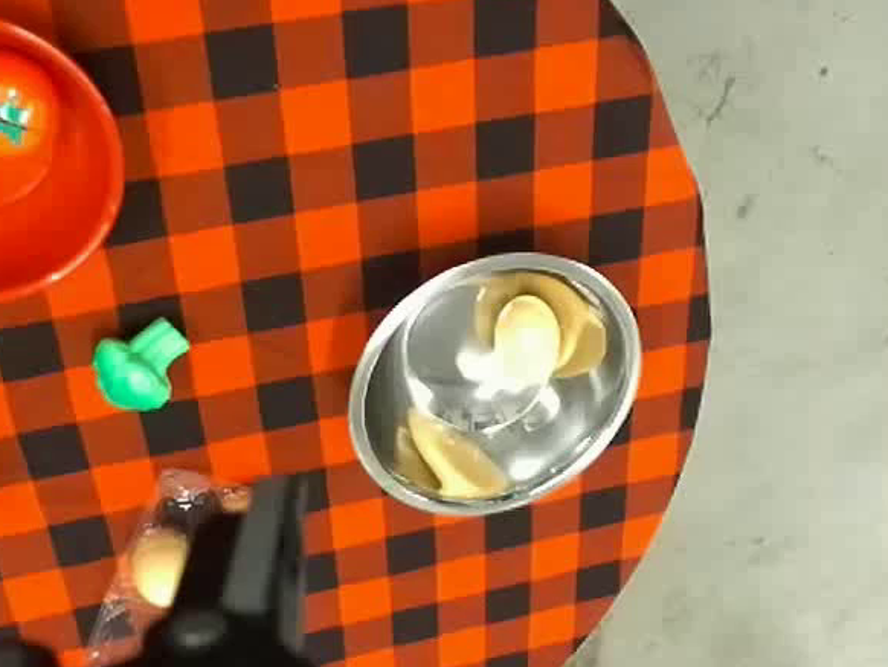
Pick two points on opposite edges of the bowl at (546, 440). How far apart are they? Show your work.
True span ≈ 20.8 cm
Edge pixels: (355, 453), (632, 314)
Span in pixels = √((632 - 355)² + (453 - 314)²) = 310 px
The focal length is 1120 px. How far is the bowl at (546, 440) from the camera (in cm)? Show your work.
Depth = focal length × true span / span in pixels = 1120 × 20.8 / 310 = 75.1 cm
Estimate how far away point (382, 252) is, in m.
0.740
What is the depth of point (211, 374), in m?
0.757
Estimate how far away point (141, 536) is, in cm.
78.6
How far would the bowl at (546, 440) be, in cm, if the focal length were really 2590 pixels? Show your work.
Depth = focal length × true span / span in pixels = 2590 × 20.8 / 310 = 173.8 cm
